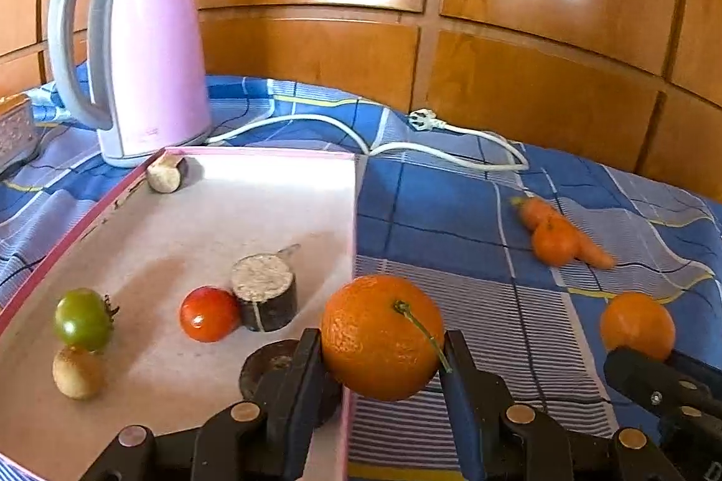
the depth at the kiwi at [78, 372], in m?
0.121 m
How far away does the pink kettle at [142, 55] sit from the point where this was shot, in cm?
29.0 cm
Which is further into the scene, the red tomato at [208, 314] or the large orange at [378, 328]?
the red tomato
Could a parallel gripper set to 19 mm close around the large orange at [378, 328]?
no
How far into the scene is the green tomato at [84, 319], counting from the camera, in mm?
142 mm
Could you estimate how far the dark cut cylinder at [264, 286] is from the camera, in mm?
181 mm
